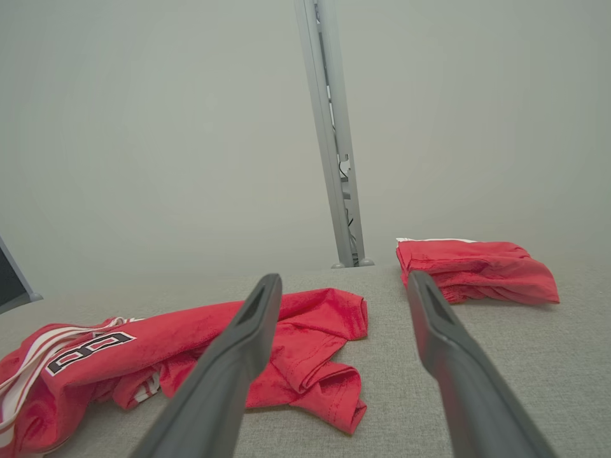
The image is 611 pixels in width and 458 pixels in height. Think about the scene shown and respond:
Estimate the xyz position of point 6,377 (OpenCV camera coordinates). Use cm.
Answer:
(-24.3, 12.0, 25.9)

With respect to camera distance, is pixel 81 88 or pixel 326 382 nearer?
pixel 326 382

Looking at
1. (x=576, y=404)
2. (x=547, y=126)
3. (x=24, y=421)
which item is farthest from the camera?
(x=547, y=126)

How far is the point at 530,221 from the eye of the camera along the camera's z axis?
0.668m

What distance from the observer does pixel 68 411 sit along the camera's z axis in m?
0.241

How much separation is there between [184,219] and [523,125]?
80.6cm

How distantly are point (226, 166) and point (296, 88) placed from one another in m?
0.238

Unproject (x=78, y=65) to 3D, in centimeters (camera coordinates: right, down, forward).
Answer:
(-49.8, -35.8, 75.3)

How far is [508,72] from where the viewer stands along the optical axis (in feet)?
1.928

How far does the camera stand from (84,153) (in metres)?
0.825

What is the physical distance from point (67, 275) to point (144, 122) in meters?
0.545

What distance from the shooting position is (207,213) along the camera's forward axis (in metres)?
0.814

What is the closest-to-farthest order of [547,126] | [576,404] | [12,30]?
[576,404] → [547,126] → [12,30]

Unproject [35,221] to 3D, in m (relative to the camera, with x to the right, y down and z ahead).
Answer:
(-0.743, -0.018, 0.926)

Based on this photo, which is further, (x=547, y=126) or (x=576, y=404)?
(x=547, y=126)

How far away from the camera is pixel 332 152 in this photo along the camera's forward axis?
0.711m

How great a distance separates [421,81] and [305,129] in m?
0.255

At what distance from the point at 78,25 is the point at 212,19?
0.984ft

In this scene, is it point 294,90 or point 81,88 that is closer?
point 294,90

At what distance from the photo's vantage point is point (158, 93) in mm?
740

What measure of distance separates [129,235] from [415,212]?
0.742 m

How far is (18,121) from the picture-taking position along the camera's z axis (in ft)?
2.712

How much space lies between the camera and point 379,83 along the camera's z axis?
2.126 ft
